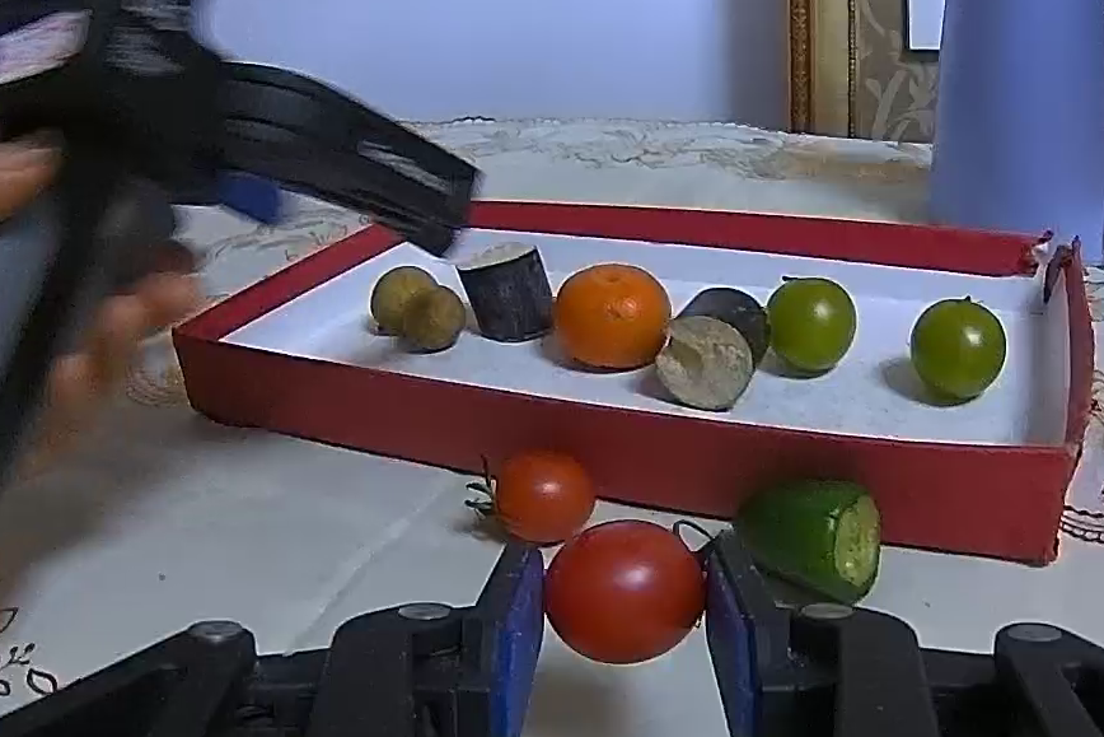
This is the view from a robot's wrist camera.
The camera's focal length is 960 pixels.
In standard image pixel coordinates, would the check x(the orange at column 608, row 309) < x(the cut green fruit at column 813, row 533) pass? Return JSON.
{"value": "yes"}
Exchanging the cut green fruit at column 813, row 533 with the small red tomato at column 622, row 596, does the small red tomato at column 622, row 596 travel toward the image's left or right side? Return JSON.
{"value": "right"}
